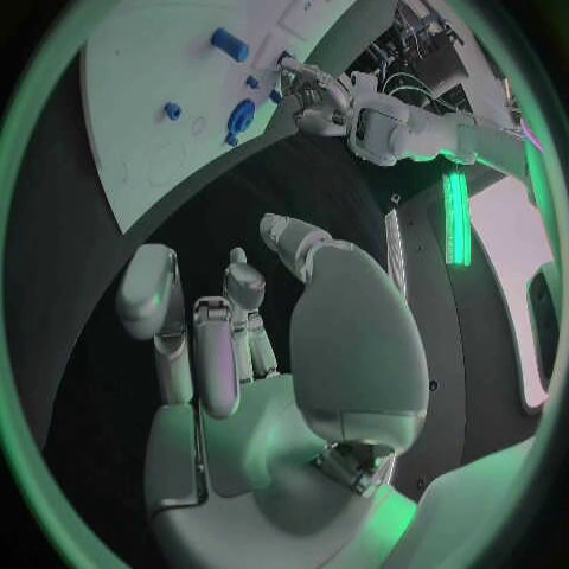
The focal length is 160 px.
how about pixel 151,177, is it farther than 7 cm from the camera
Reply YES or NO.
YES.

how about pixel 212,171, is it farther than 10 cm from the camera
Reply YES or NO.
YES.

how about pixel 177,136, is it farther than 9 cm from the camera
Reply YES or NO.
YES.

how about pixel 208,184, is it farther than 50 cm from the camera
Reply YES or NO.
NO.

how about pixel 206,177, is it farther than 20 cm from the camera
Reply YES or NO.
YES.

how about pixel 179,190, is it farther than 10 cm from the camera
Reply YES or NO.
YES.

